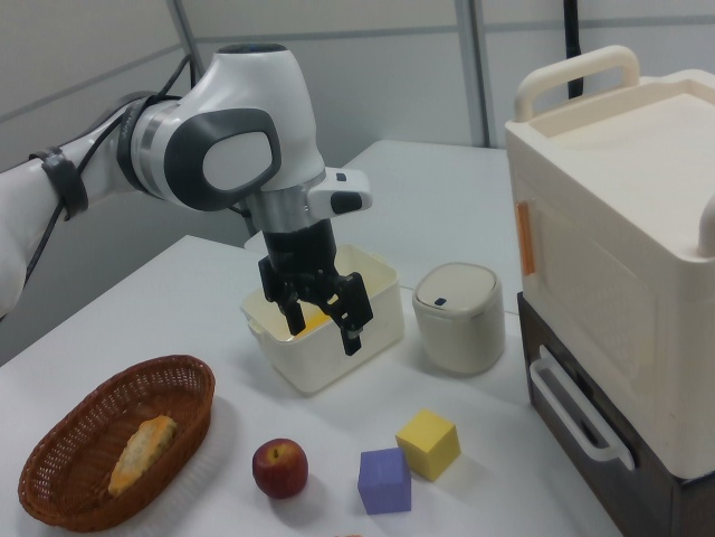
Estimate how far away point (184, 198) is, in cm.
60.0
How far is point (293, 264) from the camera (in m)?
0.72
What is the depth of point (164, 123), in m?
0.60
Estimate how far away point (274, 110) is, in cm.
63.1
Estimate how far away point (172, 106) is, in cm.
61.7
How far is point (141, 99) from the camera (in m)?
0.67
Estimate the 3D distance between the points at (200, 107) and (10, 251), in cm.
19.6
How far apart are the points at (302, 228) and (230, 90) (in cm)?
16.4
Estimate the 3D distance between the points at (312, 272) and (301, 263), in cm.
2.7
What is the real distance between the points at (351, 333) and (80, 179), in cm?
32.1
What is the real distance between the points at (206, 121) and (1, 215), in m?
0.18
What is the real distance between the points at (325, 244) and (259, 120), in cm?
16.3
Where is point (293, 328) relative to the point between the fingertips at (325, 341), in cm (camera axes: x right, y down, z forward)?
-4.0, -1.5, 1.6
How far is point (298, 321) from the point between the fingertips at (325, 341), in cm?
4.6
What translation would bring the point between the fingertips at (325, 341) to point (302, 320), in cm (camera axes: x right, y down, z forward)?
-3.0, -2.3, 2.5
